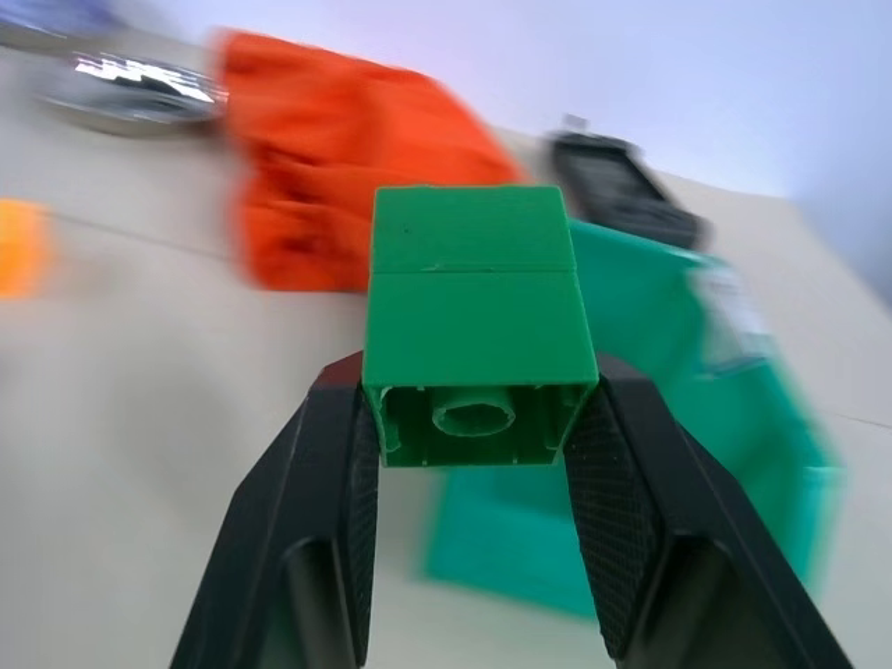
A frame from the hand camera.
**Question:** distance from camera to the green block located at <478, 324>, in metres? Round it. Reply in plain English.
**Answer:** The distance from the camera to the green block located at <478, 324> is 0.08 metres.

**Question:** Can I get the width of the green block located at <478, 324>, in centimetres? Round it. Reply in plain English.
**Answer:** In reality, the green block located at <478, 324> is 3 centimetres wide.

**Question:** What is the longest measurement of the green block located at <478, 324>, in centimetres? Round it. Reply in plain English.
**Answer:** Along its longest axis, the green block located at <478, 324> measures 5 centimetres.

